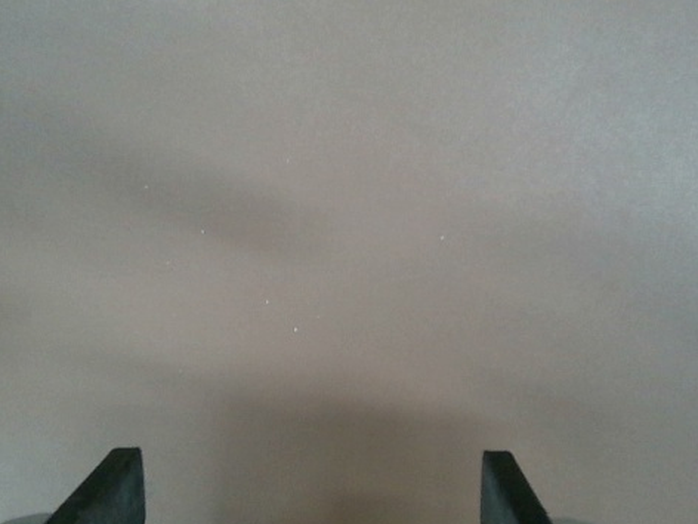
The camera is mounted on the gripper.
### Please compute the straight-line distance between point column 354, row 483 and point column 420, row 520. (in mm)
57 millimeters.

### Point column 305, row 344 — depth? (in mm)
373 millimeters.

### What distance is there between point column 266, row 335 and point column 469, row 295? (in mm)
132 millimeters.

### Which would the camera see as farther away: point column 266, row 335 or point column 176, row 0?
Point column 266, row 335.

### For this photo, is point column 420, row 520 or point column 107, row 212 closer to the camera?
Point column 107, row 212.

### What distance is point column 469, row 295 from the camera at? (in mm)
357 millimeters.

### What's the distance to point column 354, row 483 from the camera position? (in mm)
405 millimeters.

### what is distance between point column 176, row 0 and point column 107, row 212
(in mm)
131 millimeters.

